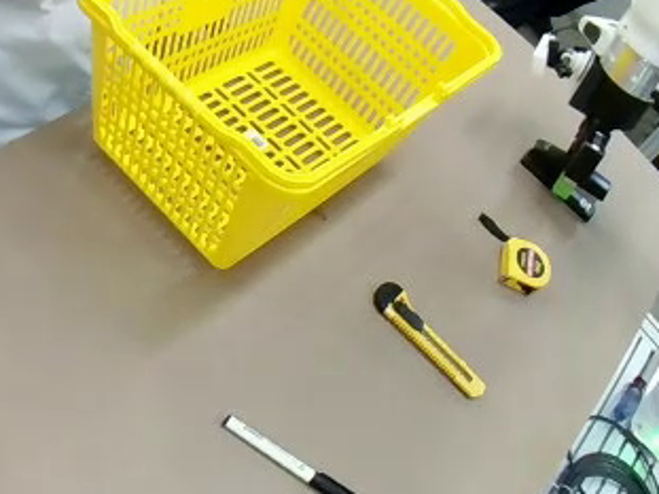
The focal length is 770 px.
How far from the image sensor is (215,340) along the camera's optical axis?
2.165 ft

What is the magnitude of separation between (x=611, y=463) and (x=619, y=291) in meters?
0.23

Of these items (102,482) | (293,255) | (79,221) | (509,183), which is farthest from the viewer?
(509,183)

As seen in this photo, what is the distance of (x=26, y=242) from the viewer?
0.63 meters

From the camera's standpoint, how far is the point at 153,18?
67.0 centimetres

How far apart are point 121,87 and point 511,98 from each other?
0.62 m

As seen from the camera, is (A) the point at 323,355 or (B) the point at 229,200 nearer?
(B) the point at 229,200

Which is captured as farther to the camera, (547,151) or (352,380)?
(547,151)

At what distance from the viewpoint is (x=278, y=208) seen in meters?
0.62

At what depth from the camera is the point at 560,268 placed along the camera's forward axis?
2.977 ft

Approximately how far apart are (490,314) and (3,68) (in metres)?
0.59

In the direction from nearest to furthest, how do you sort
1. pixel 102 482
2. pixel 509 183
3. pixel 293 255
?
pixel 102 482, pixel 293 255, pixel 509 183

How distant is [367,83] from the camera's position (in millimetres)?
842

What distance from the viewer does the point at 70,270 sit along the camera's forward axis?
0.64 metres

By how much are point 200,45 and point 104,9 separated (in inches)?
8.56

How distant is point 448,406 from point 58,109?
0.54 meters

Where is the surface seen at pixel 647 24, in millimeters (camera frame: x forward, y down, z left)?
(761, -241, -347)

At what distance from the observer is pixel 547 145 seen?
96.8 centimetres

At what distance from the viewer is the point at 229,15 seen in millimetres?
773

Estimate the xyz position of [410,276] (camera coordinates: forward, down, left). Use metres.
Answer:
(0.795, 0.030, -0.084)

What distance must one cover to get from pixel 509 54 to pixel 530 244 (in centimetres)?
39.3

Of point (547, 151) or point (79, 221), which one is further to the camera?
point (547, 151)

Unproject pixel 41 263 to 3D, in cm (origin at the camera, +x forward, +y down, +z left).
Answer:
(62.8, 1.2, 24.7)
